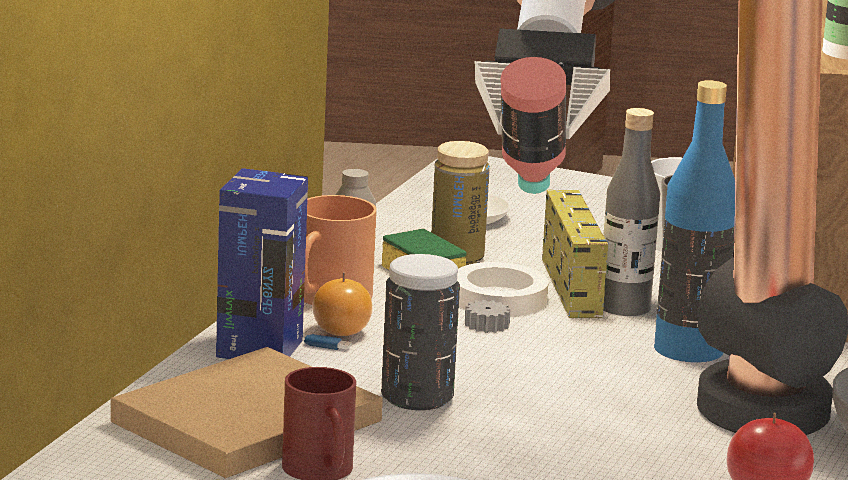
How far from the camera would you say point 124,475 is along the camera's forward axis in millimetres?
2412

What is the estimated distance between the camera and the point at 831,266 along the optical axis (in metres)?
2.793

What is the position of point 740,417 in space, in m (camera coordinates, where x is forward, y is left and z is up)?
(2.562, -0.319, -0.179)

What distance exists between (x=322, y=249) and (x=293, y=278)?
0.496 feet

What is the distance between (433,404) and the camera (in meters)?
2.585

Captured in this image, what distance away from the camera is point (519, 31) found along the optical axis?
241.2cm

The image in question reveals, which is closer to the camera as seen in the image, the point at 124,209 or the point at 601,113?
the point at 124,209

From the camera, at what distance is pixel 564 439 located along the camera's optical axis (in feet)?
8.329

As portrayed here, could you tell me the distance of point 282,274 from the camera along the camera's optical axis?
2.645 m

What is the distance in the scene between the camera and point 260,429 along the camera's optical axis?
8.074 ft

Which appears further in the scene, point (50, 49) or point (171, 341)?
point (171, 341)

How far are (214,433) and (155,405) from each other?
8.7 centimetres

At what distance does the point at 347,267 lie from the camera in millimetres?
2832

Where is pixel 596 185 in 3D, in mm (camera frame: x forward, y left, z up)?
(3300, -224, 71)

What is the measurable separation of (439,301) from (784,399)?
14.32 inches

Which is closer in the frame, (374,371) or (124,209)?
(374,371)

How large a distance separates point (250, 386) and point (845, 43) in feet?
2.494
